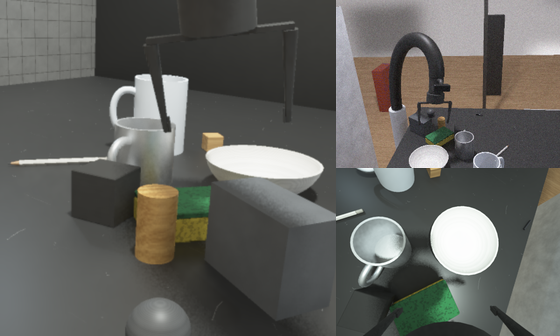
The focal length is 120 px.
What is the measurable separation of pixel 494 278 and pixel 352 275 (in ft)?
0.957

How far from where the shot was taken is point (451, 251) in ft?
0.861

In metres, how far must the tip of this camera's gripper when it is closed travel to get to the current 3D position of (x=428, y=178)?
0.289

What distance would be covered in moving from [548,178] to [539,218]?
1272 mm

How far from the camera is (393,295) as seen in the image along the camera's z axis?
218 mm

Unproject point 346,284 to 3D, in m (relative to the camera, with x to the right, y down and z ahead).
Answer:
(-0.187, 0.060, 0.219)

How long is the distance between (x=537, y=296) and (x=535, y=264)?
0.184 metres

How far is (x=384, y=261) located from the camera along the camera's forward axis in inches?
9.21

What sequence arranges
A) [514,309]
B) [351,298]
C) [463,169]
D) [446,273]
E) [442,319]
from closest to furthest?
[351,298] < [442,319] < [446,273] < [463,169] < [514,309]

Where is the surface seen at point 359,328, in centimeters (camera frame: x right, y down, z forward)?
(-12.7, 10.9, 17.0)

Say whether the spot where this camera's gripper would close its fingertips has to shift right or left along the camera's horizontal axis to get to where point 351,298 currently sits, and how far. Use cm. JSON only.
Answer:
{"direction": "left", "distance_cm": 14.0}

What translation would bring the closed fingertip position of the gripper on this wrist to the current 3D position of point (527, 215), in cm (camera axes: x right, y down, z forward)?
(21.7, -17.0, 17.5)

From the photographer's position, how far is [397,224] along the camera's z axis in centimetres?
17.9

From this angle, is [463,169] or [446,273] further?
[463,169]

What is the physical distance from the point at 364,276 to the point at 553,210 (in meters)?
1.007

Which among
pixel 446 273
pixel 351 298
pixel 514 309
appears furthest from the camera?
pixel 514 309

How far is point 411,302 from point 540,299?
627 millimetres

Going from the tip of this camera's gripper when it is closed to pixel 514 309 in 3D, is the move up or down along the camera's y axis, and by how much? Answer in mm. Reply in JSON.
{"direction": "down", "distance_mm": 255}

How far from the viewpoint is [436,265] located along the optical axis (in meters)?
0.255

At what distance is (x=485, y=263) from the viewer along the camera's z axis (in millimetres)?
243

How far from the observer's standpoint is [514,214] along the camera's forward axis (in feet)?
1.040

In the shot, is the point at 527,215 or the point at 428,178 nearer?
the point at 428,178

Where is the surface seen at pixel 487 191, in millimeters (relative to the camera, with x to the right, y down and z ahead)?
(105, -159, 314)

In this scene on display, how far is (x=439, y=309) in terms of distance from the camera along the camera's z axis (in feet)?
0.698

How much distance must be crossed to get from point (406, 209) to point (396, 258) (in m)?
0.141

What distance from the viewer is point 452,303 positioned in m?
0.218
